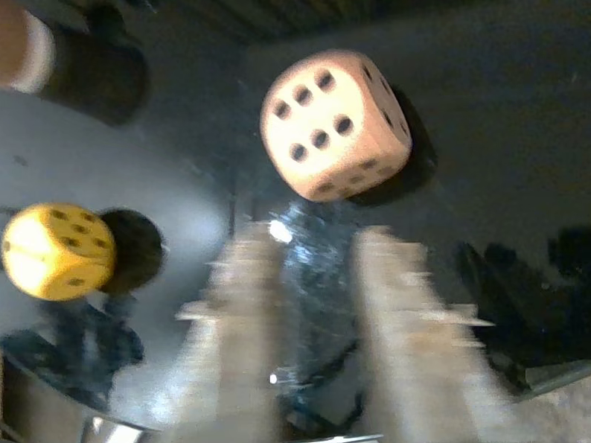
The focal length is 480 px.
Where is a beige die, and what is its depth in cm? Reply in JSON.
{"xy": [336, 136], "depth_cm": 18.9}
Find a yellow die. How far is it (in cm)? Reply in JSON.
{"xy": [59, 250], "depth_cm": 29.4}
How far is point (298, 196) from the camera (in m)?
0.256
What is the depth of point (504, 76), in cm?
20.2
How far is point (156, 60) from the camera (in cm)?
31.3
